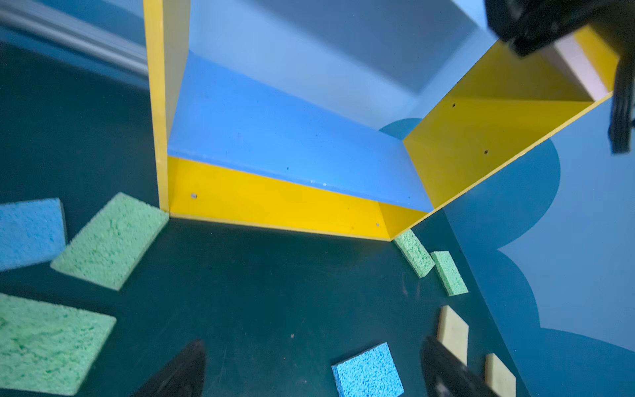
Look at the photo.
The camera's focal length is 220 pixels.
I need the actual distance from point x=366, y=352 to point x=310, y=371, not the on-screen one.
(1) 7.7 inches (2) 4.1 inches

(2) 4.1 inches

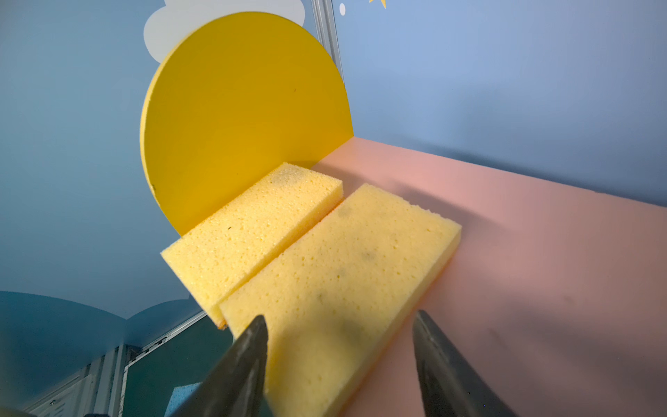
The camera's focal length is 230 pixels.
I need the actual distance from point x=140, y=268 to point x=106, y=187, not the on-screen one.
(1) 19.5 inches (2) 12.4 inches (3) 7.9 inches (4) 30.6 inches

(3) 7.9 inches

